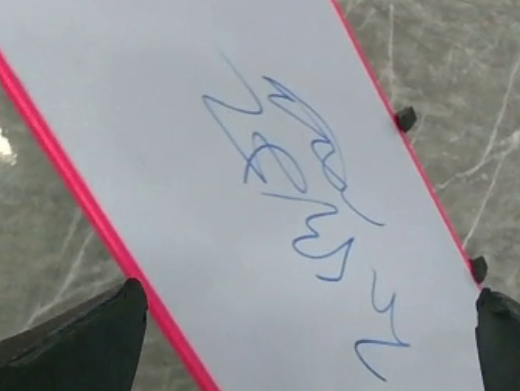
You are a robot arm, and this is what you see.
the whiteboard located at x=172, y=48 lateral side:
Left
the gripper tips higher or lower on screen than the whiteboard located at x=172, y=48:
Lower
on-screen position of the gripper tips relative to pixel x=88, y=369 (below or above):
Above
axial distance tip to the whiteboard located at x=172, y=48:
183 mm
